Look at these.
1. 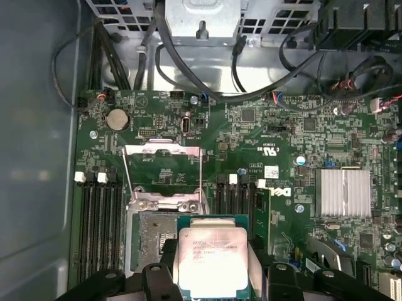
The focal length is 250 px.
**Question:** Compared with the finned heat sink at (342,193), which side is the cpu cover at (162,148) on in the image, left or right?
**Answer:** Left

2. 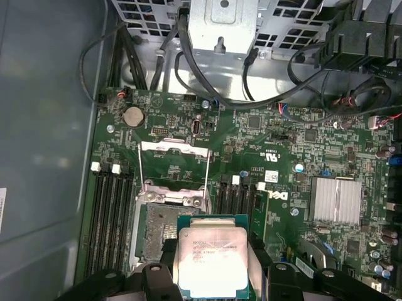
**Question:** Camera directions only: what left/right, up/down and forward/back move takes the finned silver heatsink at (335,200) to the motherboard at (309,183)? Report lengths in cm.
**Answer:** Left: 2.0 centimetres / up: 1.5 centimetres / forward: 1.3 centimetres

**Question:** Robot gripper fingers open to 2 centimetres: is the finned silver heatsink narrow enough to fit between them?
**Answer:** No

